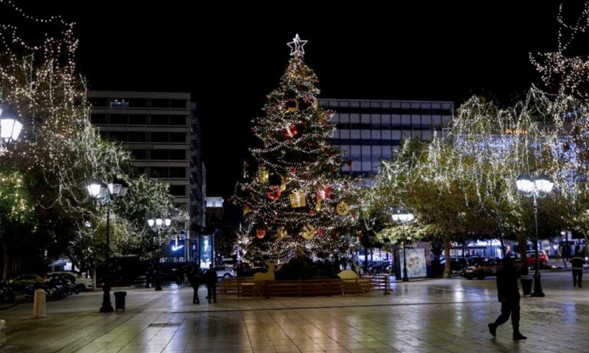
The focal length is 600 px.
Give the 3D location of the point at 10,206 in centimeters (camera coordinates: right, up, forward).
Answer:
(-1109, -115, 2327)

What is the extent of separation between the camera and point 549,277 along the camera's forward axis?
128 feet

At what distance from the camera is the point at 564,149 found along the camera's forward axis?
124ft

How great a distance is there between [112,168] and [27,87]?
19.9 m

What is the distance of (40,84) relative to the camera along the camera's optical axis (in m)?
25.5

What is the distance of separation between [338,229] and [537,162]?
526 inches

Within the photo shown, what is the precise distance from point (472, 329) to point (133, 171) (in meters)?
45.4

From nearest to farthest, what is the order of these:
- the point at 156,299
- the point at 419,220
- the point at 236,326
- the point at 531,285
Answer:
the point at 236,326, the point at 531,285, the point at 156,299, the point at 419,220

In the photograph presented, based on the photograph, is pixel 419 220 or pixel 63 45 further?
pixel 419 220

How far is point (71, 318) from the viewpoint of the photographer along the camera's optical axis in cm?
2055

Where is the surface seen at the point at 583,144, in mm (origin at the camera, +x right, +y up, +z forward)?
(16476, 1816, 34000)

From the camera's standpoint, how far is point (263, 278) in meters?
28.7

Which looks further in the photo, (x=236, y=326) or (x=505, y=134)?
(x=505, y=134)

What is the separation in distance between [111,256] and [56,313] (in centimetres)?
2412

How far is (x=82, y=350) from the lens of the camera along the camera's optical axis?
504 inches

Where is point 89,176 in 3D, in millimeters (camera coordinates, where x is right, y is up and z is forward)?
(-13449, 25, 39062)

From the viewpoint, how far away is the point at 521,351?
36.3ft

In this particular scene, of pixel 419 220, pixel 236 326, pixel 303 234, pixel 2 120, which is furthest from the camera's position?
pixel 419 220

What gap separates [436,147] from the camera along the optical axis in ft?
135

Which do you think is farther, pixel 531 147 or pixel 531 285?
pixel 531 147

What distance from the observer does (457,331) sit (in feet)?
45.9

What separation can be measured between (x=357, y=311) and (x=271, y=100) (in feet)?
60.6

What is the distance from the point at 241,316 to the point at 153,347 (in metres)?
6.73
